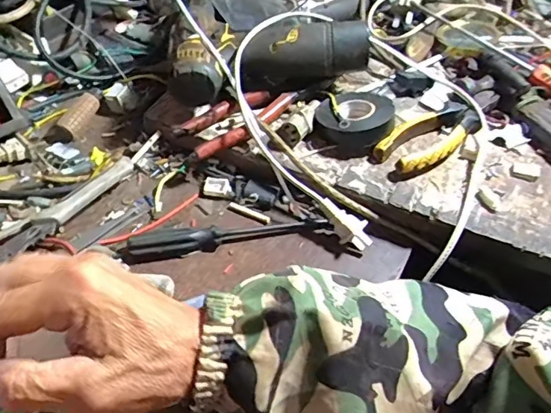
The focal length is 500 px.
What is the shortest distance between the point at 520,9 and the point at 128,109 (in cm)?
53.4

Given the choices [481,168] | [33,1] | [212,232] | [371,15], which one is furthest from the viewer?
[371,15]

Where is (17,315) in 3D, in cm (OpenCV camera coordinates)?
(-12.5, 5.3, 24.3)

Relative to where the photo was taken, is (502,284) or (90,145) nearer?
(502,284)

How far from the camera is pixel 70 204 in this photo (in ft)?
1.386

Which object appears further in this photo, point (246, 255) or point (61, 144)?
point (61, 144)

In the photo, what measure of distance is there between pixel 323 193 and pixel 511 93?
0.247m

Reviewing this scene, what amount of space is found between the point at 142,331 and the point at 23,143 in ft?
1.014

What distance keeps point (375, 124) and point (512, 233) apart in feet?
0.497

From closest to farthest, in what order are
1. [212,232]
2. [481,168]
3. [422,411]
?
[422,411] < [212,232] < [481,168]

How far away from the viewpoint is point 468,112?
1.643 ft

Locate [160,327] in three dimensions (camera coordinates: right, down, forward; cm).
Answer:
(-6.0, 6.4, 26.4)

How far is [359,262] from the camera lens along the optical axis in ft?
1.425

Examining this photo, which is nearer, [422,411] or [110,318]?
[110,318]

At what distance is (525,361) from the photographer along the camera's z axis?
31.3 cm

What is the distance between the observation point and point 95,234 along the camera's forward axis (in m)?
0.428

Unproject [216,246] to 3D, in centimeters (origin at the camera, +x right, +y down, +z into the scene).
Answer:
(-5.1, 3.4, 43.0)

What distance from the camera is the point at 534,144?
1.642ft

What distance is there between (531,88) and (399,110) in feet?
0.438

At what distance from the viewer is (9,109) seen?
1.574ft

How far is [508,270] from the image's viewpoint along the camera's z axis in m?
0.427

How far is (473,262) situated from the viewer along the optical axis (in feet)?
1.427

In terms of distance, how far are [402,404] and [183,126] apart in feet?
1.034
